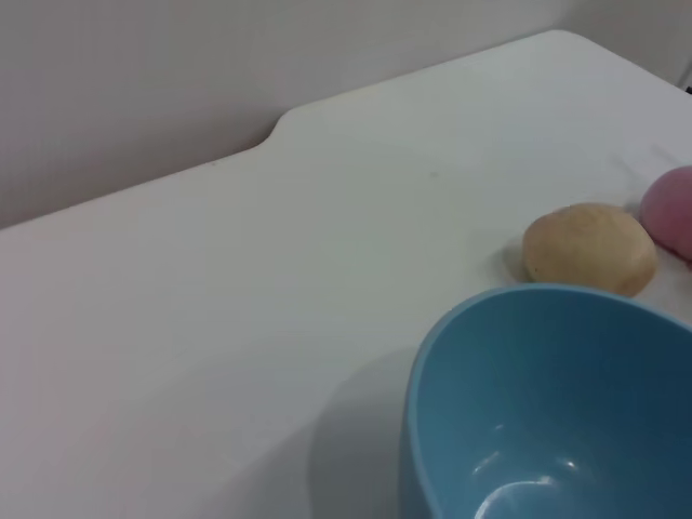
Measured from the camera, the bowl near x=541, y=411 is 26 centimeters away.
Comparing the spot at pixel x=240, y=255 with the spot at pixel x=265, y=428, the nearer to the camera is the spot at pixel x=265, y=428.
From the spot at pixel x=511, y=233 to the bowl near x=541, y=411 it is 16 centimeters.
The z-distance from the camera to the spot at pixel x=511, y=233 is 40 centimeters.
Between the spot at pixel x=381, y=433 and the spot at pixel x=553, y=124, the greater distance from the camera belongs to the spot at pixel x=553, y=124.
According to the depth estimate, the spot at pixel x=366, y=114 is 46 centimeters from the camera.
